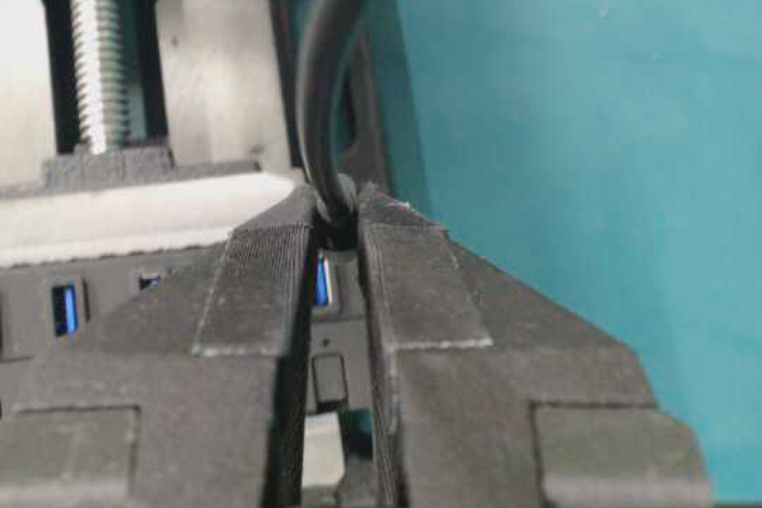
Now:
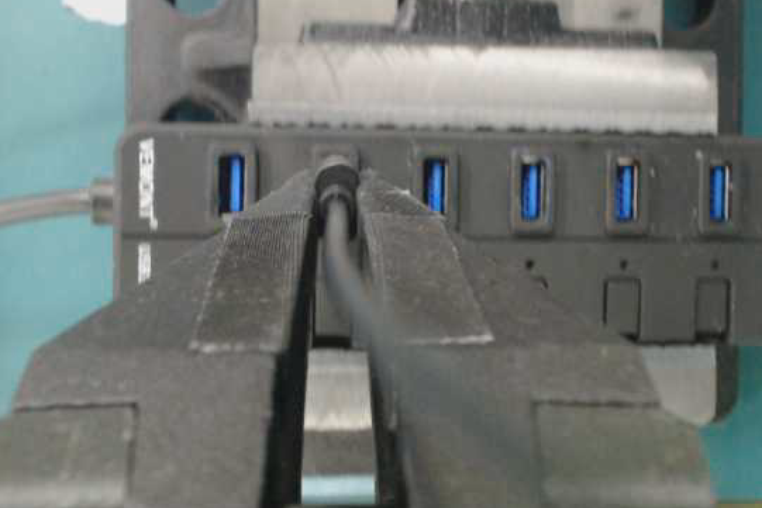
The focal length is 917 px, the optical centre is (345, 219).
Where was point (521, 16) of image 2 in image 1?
[141, 160]
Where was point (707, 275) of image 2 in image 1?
[321, 352]
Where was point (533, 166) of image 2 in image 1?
[151, 281]
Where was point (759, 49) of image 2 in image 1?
[419, 166]
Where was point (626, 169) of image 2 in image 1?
hidden
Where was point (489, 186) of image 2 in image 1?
[113, 302]
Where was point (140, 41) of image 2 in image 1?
out of view
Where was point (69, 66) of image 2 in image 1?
out of view
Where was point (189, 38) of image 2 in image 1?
out of view
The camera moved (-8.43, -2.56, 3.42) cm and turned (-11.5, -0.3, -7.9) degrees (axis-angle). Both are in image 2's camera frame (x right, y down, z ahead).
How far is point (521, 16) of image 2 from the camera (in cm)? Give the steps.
Match in image 1: (141, 160)
Lens distortion: small
Without the rotation = (141, 160) rotated by (11.5, 0.3, 7.9) degrees = (162, -58)
Disparity in x = 162 - 521 = -359 px
Pixels from centre = 162 - 345 = -183 px
Depth = (focal length * move right - pixels from centre * move ahead) / disparity = (917 * (-8.43) - (-183) * 3.42) / (-359) = (-7730.31 - (-625.86)) / (-359) = -7104.45 / (-359) = 19.8 cm
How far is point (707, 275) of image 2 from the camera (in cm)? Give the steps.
Match in image 1: (321, 352)
Lens distortion: small
Without the rotation = (321, 352) rotated by (11.5, 0.3, 7.9) degrees = (321, 163)
Disparity in x = 321 - 707 = -386 px
Pixels from centre = 321 - 345 = -24 px
Depth = (focal length * move right - pixels from centre * move ahead) / disparity = (917 * (-8.43) - (-24) * 3.42) / (-386) = (-7730.31 - (-82.08)) / (-386) = -7648.23 / (-386) = 19.8 cm
